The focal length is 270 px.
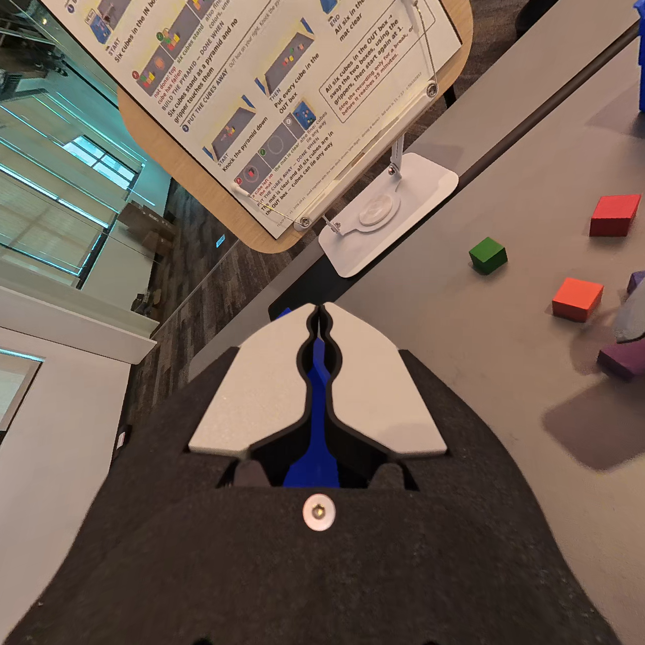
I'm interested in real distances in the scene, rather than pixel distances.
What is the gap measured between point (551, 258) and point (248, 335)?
490mm

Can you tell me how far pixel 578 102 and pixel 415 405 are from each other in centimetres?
48.0

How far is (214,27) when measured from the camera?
260 mm

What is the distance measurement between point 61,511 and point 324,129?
9.586 ft

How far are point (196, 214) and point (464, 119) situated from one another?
4.901 meters

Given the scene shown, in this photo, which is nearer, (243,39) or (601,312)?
(601,312)

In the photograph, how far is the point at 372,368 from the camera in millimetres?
88

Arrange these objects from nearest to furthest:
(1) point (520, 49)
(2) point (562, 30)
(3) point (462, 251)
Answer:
(3) point (462, 251), (2) point (562, 30), (1) point (520, 49)

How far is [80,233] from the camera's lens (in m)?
3.959

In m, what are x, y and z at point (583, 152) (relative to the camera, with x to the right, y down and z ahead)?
(0.291, -0.190, 0.302)

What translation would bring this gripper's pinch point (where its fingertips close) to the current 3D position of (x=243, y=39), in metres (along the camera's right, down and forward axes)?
(-0.077, -0.270, 0.121)

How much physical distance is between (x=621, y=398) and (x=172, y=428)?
0.991 ft

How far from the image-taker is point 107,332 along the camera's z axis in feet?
8.992

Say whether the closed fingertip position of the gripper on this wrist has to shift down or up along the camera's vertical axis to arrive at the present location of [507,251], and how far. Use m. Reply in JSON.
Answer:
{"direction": "up", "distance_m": 0.073}

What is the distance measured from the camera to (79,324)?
8.501 ft

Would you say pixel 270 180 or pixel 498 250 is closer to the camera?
pixel 498 250

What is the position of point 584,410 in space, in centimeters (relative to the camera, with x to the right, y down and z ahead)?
(20.9, 7.1, 21.7)

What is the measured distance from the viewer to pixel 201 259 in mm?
3300

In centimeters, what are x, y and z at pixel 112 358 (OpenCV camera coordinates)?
(-230.7, 39.6, 296.6)

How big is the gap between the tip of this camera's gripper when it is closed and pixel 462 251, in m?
0.278

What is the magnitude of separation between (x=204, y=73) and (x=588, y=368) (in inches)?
17.73

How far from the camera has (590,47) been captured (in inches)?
13.86

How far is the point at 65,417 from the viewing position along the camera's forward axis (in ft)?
7.588

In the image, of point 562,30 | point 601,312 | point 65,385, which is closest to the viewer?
point 601,312

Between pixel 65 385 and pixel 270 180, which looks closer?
pixel 270 180

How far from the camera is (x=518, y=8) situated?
1586mm

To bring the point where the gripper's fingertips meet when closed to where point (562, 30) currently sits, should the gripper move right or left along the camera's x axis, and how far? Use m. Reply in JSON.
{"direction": "right", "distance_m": 0.348}
